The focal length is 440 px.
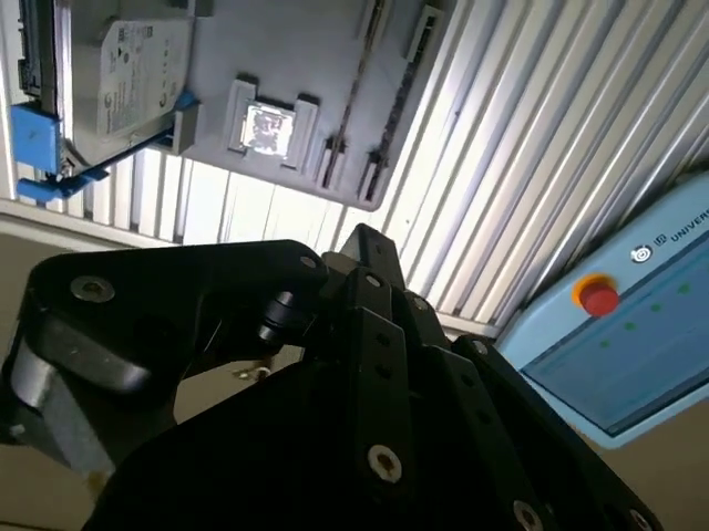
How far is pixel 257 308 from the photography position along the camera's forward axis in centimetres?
10.1

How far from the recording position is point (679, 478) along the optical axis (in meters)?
0.569

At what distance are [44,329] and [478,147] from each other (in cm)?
34.4

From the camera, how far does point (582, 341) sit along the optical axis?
42.2 cm

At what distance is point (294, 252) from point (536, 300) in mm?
349

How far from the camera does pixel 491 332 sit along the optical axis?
453 mm

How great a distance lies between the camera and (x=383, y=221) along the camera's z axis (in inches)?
15.43

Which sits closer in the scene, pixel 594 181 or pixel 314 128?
pixel 314 128

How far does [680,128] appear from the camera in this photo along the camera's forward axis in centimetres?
34.9

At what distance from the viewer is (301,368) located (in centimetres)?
8.5

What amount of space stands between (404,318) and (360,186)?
247 mm

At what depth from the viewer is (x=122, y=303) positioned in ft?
0.239

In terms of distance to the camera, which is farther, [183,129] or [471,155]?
[471,155]

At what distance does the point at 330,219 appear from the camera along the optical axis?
39.1cm

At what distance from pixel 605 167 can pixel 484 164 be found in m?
0.102

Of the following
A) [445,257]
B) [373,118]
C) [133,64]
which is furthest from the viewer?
[445,257]

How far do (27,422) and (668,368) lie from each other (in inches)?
20.83

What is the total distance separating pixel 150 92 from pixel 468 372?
26.4 centimetres

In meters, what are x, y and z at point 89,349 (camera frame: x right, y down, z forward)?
(-0.040, 0.013, 0.065)

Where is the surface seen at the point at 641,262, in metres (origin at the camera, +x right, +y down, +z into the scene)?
(0.247, -0.002, 0.372)

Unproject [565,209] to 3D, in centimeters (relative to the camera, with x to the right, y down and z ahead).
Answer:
(18.7, -4.9, 38.4)

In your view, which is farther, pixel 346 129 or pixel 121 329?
pixel 346 129

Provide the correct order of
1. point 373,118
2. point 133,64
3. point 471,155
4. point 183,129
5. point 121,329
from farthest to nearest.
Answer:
point 471,155
point 373,118
point 183,129
point 133,64
point 121,329
